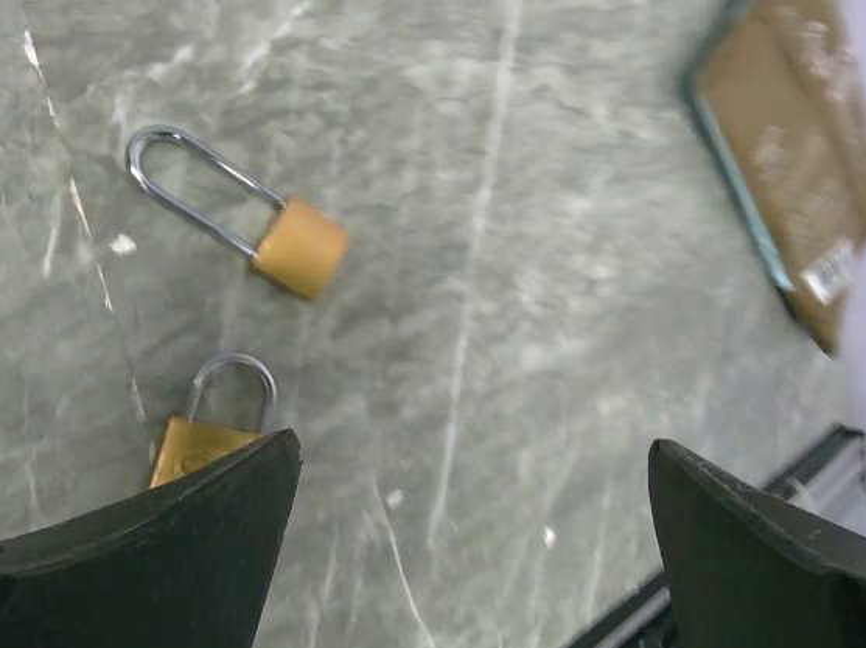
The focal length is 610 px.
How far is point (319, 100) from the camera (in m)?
0.23
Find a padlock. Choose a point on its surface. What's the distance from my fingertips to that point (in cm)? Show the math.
Where the fingertips would meet: at (471, 449), depth: about 14.9 cm
Padlock: at (299, 252), depth: about 21.5 cm
Ahead = object depth - fingertip depth = 21.5 - 14.9 = 6.6 cm
Right of the fingertips: about -6.4 cm
Down from the fingertips: about -6.2 cm
Total distance = sqrt(ahead^2 + right^2 + down^2) = sqrt(6.6^2 + (-6.4)^2 + (-6.2)^2) = 11.1 cm
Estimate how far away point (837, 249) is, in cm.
47.2
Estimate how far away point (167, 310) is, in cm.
20.1
